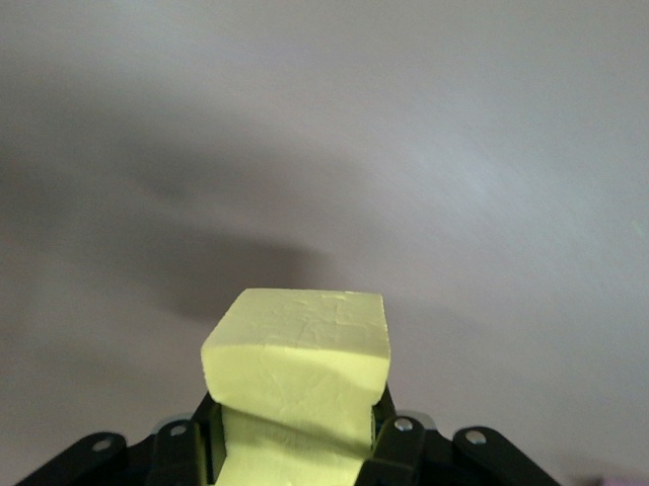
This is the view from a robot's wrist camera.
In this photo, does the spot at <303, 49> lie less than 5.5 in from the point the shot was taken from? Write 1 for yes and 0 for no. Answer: 0
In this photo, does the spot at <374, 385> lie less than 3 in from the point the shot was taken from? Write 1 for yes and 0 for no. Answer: 0
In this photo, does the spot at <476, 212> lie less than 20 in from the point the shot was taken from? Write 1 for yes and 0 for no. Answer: 1
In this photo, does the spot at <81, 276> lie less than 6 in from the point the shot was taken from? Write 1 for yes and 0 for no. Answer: 0
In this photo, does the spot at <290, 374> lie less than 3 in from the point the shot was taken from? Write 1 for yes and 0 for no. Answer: 0
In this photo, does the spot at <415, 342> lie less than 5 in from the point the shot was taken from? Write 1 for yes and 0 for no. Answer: 0
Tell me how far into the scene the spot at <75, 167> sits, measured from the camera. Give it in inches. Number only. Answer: 10.1
